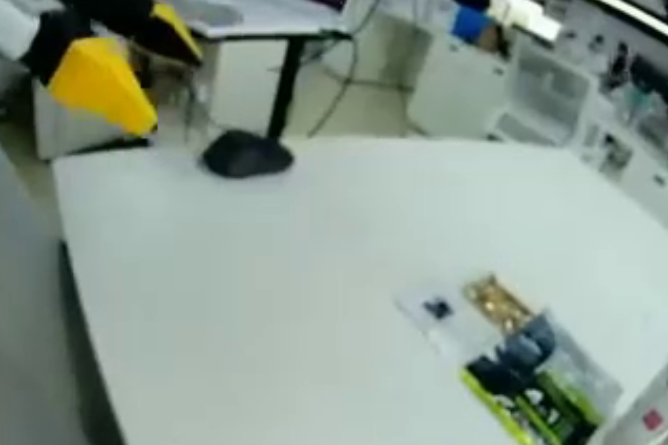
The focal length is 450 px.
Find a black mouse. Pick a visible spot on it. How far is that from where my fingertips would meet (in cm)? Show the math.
Where the fingertips would meet: at (307, 442), depth ≈ 12.8 cm
Black mouse: at (238, 154), depth ≈ 45.2 cm
Forward = object depth - fingertip depth = 45.2 - 12.8 = 32.4 cm
Right of the fingertips ≈ -4.5 cm
Down from the fingertips ≈ -16.6 cm
Total distance = sqrt(forward^2 + right^2 + down^2) = sqrt(32.4^2 + (-4.5)^2 + (-16.6)^2) = 36.7 cm
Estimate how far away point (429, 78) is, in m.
2.644
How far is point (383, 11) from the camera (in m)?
3.041
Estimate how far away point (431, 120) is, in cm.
271.3
